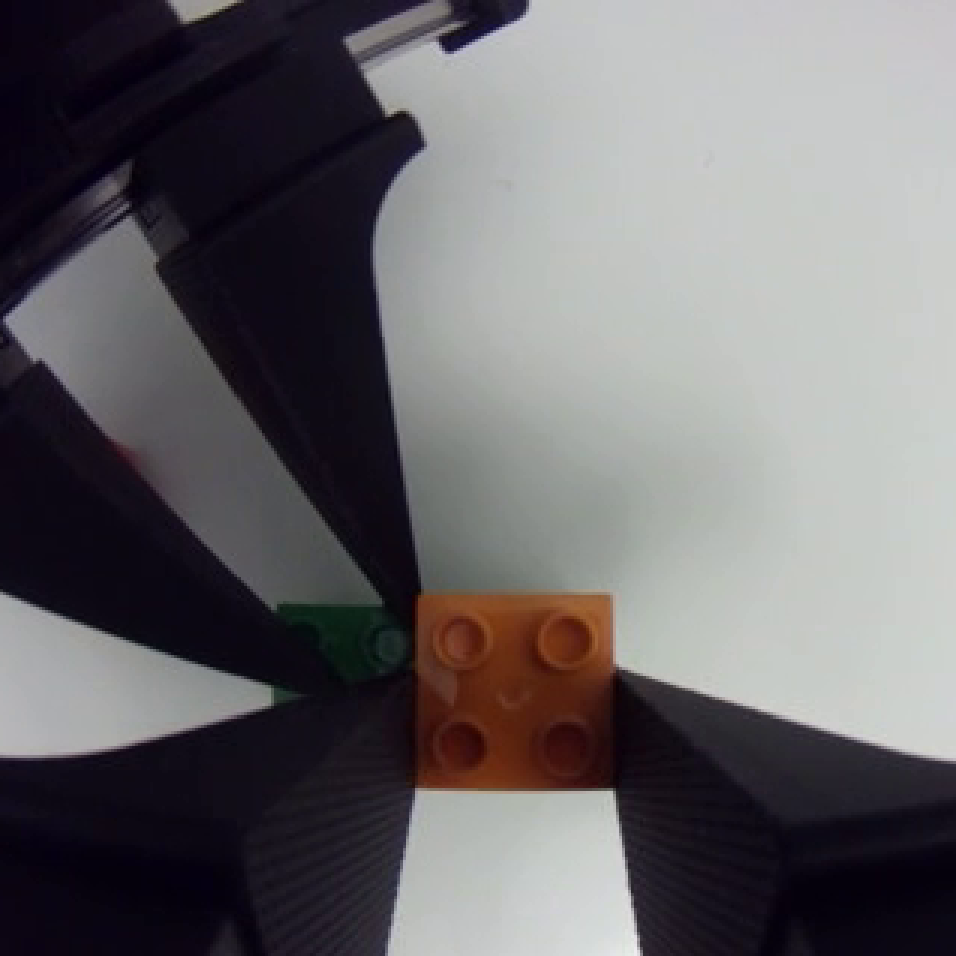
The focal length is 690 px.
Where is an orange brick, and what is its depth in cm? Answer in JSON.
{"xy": [515, 689], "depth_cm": 10.6}
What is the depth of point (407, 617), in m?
0.116
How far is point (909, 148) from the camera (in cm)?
18.9
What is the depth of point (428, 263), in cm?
17.0
